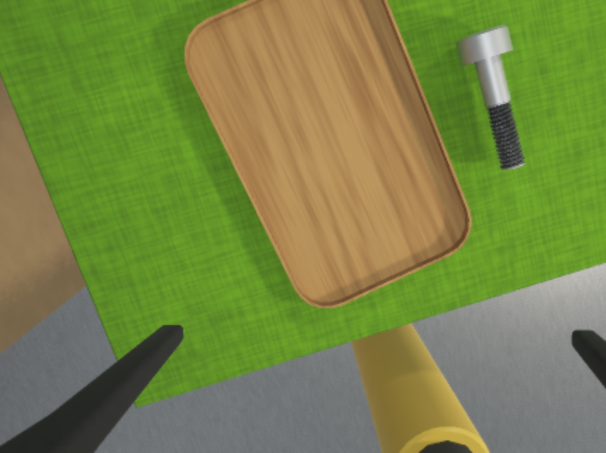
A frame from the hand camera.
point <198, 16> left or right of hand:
Left
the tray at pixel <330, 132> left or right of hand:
Left
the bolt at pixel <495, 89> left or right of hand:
Right
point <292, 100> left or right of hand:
Left
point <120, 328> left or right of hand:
Left
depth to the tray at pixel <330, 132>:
16.1 inches
